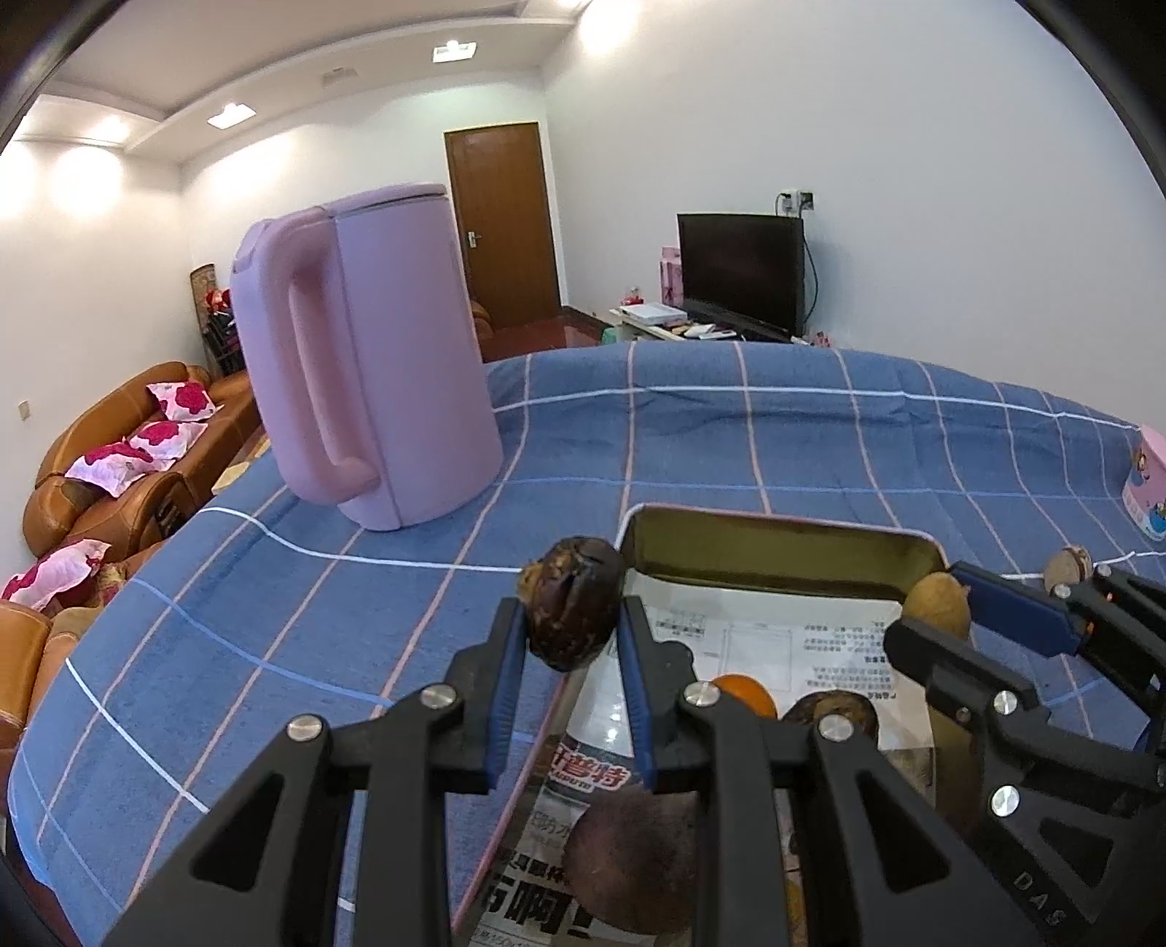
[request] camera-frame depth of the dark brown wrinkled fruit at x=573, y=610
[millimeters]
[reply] 107 mm.
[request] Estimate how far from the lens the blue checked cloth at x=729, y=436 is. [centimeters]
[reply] 31 cm.
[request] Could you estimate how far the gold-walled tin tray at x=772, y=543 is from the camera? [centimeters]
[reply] 19 cm.
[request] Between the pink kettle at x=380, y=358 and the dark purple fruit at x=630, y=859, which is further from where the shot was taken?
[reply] The pink kettle.
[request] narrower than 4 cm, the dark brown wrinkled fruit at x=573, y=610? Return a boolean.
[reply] True
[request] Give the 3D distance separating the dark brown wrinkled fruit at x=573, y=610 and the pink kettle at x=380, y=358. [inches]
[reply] 8 in.
